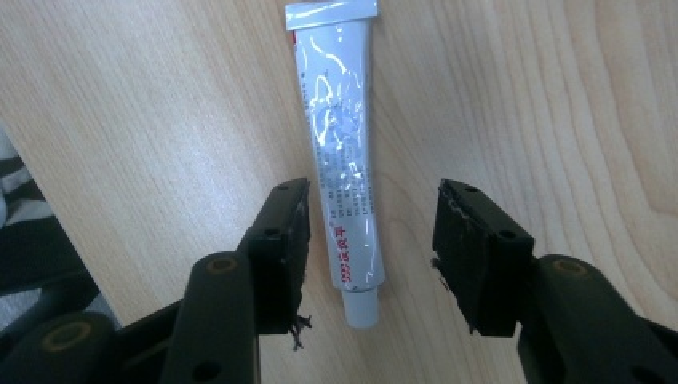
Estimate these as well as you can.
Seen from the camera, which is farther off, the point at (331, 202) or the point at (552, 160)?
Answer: The point at (552, 160) sits farther back.
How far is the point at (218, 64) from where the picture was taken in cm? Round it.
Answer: 14 cm from the camera.
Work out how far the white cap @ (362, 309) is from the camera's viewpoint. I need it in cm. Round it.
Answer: 14 cm.
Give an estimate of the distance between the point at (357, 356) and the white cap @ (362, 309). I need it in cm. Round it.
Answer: Roughly 4 cm in a straight line.
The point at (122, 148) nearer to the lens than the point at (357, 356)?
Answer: yep
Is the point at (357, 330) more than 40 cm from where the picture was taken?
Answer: nope
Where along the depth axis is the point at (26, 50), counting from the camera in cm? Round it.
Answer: It's 13 cm away.
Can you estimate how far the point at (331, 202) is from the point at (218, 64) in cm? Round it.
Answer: approx 7 cm
